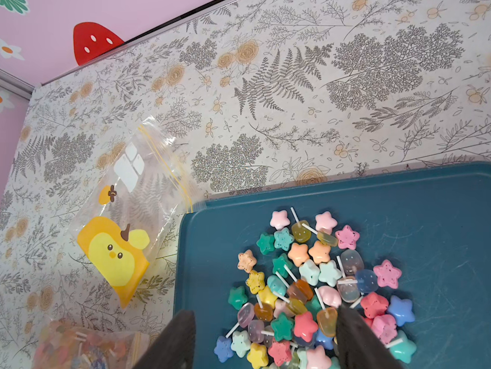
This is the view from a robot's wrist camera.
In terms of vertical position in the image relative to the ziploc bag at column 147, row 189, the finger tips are further down.
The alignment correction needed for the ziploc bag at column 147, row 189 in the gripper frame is 20 centimetres left and 11 centimetres down.
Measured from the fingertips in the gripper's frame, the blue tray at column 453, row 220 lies 18 centimetres right, 5 centimetres down and 14 centimetres forward.
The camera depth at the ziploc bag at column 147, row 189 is 42 centimetres.
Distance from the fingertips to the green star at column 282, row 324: 18 centimetres.
